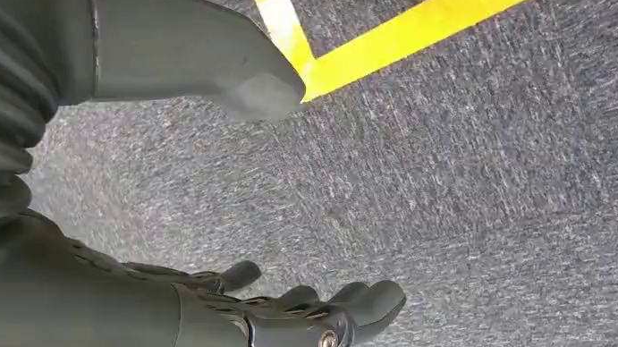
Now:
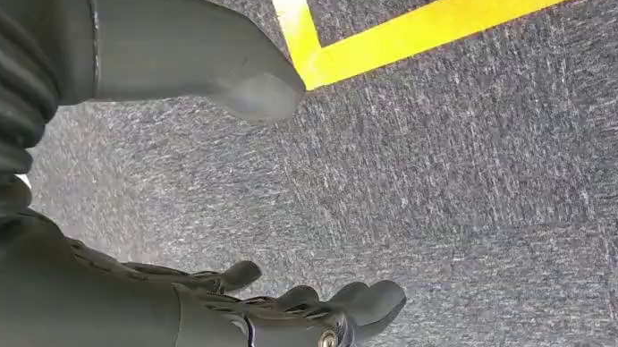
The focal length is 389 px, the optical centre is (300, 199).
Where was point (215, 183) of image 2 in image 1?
[220, 204]
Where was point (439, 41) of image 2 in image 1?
[431, 40]
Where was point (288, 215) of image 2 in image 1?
[296, 229]
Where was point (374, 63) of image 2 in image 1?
[368, 68]
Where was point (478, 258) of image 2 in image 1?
[494, 253]
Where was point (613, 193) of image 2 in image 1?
out of view
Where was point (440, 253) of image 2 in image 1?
[454, 253]
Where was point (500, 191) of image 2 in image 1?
[509, 183]
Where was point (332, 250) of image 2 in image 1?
[344, 261]
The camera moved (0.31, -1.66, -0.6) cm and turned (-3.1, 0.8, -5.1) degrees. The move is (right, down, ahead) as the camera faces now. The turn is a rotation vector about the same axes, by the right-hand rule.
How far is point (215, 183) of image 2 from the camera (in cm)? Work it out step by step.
Match in image 1: (220, 204)
Lens distortion: small
Without the rotation = (220, 204) rotated by (3.1, -0.8, 5.1) degrees = (215, 176)
Parallax in y = 176 − 183 = -7 px, too small to triangulate
Estimated depth ≈ 89.3 cm
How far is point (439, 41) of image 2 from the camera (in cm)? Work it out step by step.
Match in image 1: (431, 40)
Lens distortion: small
Without the rotation = (431, 40) rotated by (3.1, -0.8, 5.1) degrees = (443, 28)
Parallax in y = 28 − 41 = -13 px
Pixels from centre = 28 − 199 = -171 px
Depth = (focal length × move down − pixels from centre × move ahead) ÷ parallax = (389 × (-1.66) − (-171) × (-0.6)) ÷ (-13) = (-645.74 − 102.6) ÷ (-13) = -748.34 ÷ (-13) = 57.6 cm
